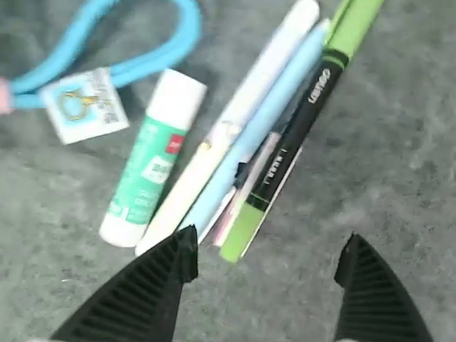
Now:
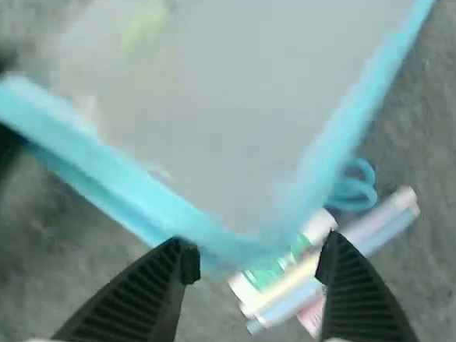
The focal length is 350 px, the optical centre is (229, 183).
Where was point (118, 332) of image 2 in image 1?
on the gripper
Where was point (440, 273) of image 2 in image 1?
[387, 111]
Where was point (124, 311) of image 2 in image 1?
on the gripper
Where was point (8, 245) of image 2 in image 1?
out of view
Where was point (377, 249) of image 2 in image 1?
[286, 111]
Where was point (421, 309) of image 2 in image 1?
[378, 170]
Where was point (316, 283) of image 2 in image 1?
[217, 186]
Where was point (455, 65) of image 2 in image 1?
out of view
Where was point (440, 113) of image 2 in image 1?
out of view
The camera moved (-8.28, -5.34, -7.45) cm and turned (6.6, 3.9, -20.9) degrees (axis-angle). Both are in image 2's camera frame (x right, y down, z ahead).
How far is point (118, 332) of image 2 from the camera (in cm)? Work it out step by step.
Match in image 1: it moves with the camera, so can't triangulate
Estimated depth ≈ 8.2 cm
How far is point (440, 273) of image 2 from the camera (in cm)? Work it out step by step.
Match in image 1: (387, 111)
Lens distortion: small
With the camera's turn undone = (387, 111) rotated by (-6.6, -3.9, 20.9) degrees = (366, 207)
Parallax in x = 366 − 440 = -74 px
Pixels from centre = 366 − 229 = 137 px
Depth = (focal length × move right − pixels from centre × move ahead) ÷ parallax = (350 × (-8.28) − 137 × (-7.45)) ÷ (-74) = (-2898 − (-1020.65)) ÷ (-74) = -1877.35 ÷ (-74) = 25.4 cm
